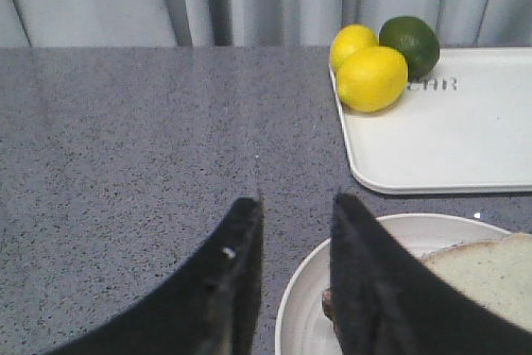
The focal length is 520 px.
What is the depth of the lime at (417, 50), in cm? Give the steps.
Real size ~ 7.3 cm
Edges: (391, 19), (432, 67)
Apparent size = sqrt((432 - 391)**2 + (67 - 19)**2) = 63 px
Depth = focal length * real size / apparent size = 520 * 7.3 / 63 = 60.3 cm
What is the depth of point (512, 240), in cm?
30.4
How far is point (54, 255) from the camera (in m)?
0.382
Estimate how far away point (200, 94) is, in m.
0.588
